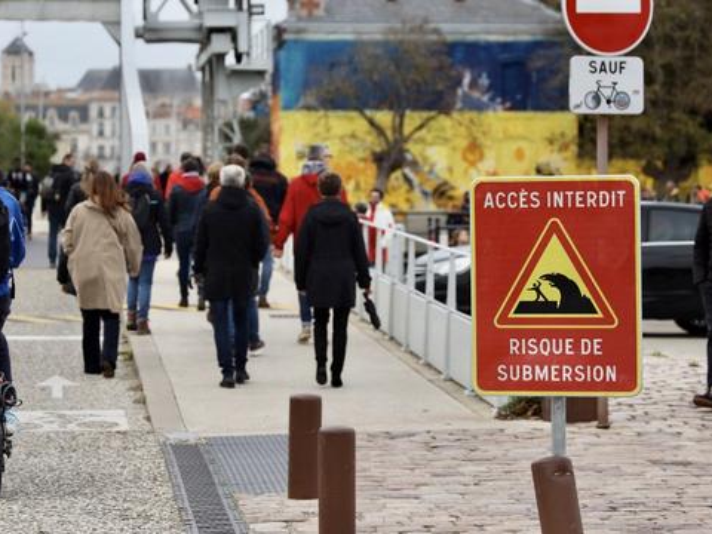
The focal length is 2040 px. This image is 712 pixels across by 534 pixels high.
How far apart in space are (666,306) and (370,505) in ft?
38.8

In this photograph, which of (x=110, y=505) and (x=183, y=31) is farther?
(x=183, y=31)

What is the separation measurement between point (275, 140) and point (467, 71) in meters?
7.04

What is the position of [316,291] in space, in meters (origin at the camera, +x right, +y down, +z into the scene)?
(-0.29, 0.18, 14.84)

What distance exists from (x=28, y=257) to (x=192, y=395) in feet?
64.6

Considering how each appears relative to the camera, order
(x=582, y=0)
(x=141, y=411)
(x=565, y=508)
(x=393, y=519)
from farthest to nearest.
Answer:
(x=141, y=411), (x=582, y=0), (x=393, y=519), (x=565, y=508)

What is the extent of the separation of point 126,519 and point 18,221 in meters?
1.92

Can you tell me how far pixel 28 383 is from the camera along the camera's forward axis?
49.7ft

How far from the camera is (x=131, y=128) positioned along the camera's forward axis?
119ft

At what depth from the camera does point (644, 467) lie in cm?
1065

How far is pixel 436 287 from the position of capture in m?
19.2

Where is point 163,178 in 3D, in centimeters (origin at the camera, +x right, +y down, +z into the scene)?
(-290, -133, 3079)

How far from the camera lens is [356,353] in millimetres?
17391

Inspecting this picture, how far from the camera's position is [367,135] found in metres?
68.4

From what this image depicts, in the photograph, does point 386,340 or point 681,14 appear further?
point 681,14

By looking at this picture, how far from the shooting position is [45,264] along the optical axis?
101 ft

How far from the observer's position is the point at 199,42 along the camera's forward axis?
4073 centimetres

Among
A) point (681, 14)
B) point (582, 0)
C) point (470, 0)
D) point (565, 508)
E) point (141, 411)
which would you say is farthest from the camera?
point (470, 0)

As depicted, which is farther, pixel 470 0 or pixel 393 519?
pixel 470 0

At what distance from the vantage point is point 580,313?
24.3 ft

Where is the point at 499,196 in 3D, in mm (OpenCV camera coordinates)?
(530, -261, 7564)

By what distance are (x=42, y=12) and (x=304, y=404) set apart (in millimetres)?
29300

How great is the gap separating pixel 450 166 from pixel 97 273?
53577mm
